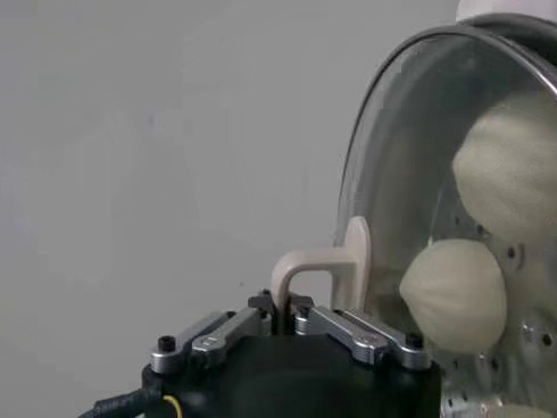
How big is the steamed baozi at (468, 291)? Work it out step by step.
Actual size ≈ 6.4 cm
Opposite edges: (415, 320), (501, 274)
Apparent size = √((501 - 415)² + (320 - 274)²) = 98 px
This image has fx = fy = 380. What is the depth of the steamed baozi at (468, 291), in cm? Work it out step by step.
Depth = focal length · actual size / apparent size = 380 · 6.4 / 98 = 24.8 cm
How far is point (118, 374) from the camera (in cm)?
55.7
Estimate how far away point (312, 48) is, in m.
0.491
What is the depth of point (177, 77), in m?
0.495
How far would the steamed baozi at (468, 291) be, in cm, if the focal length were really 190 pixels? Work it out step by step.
Depth = focal length · actual size / apparent size = 190 · 6.4 / 98 = 12.4 cm
